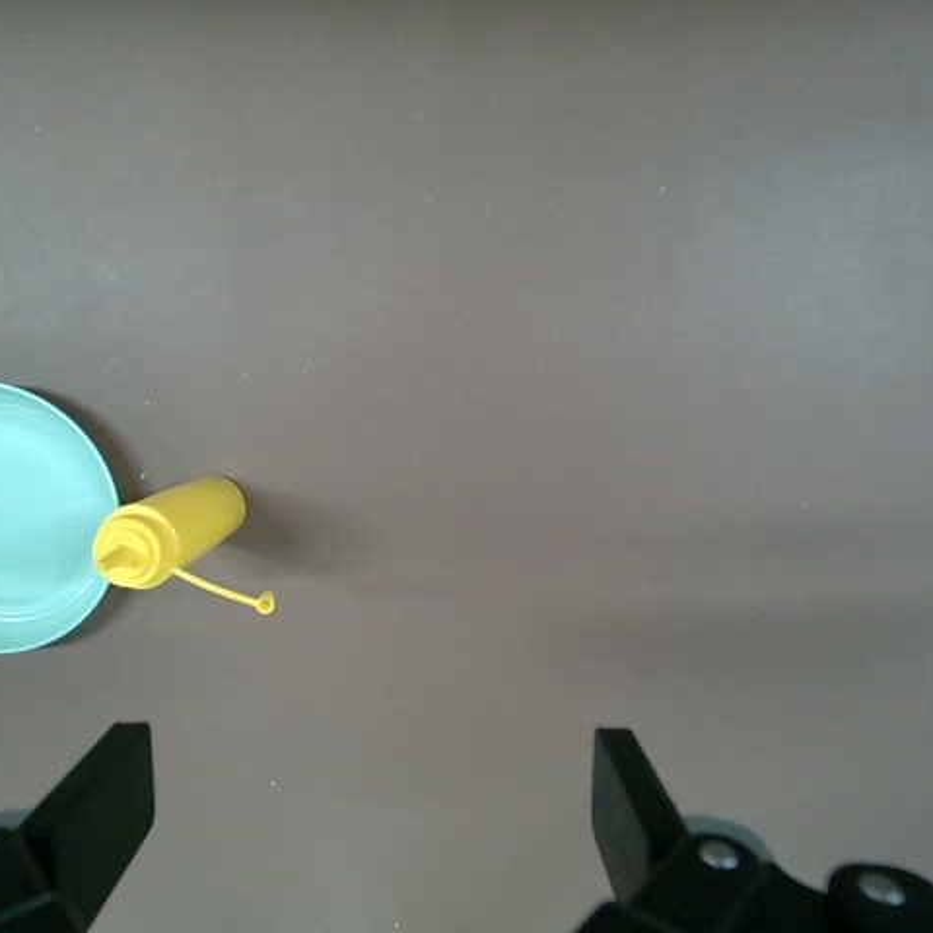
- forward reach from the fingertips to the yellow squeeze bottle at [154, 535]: 0.234 m
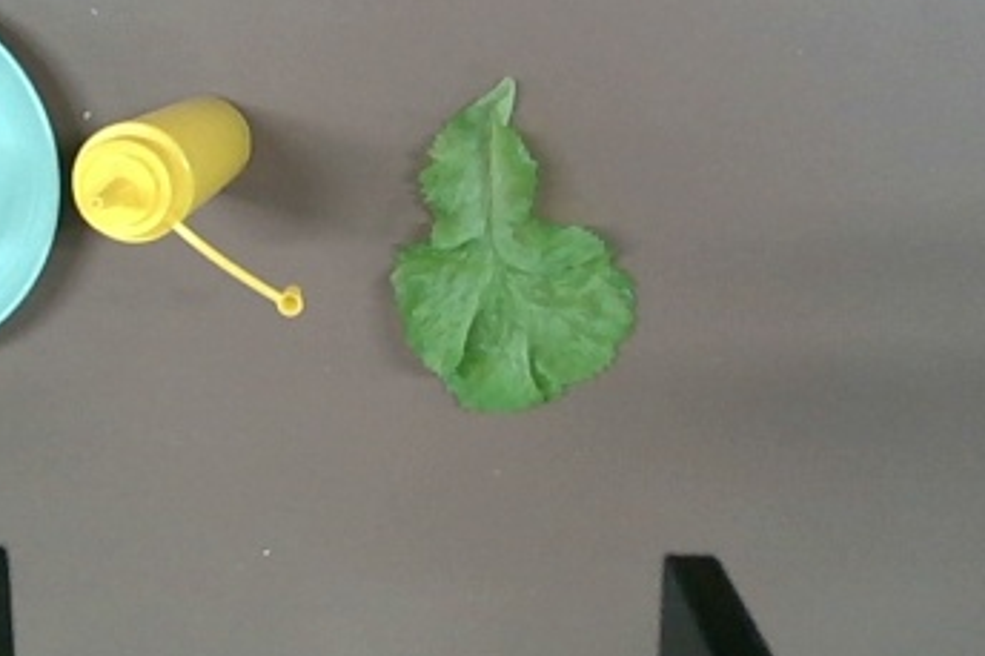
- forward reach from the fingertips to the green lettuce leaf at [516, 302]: 0.398 m
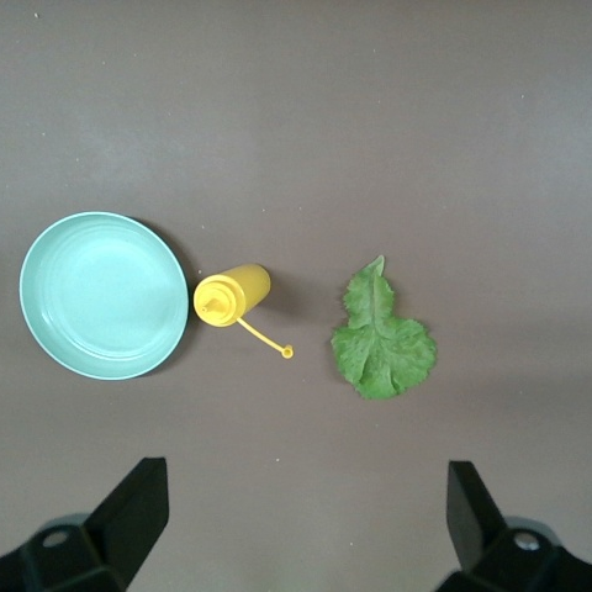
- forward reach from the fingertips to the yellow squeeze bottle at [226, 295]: 0.260 m
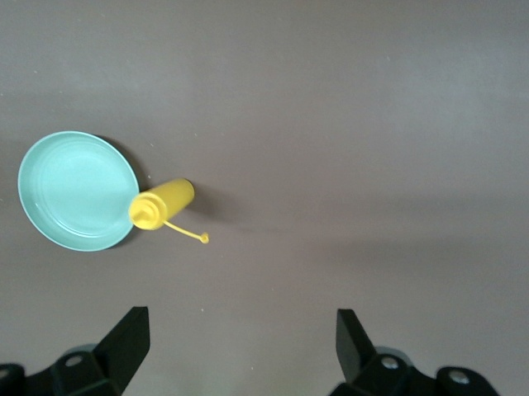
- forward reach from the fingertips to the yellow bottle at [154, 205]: 0.221 m
